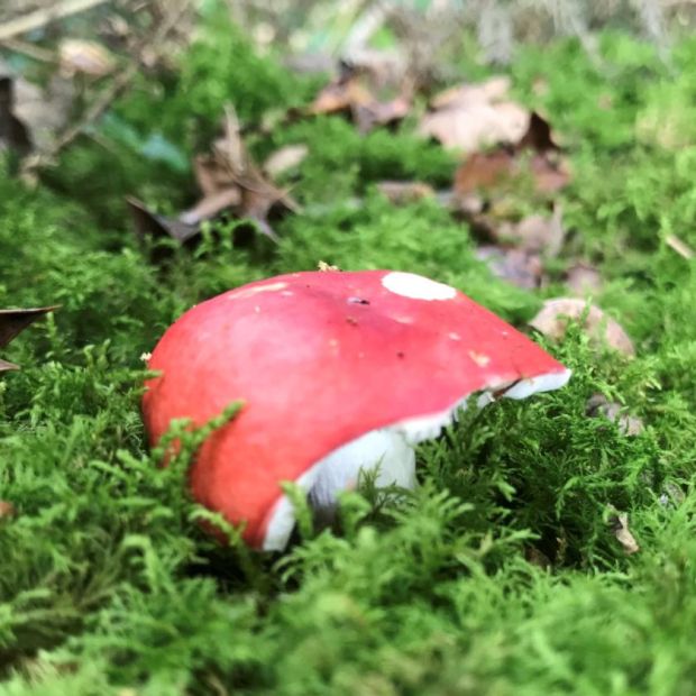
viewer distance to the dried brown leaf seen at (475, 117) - 43.3 cm
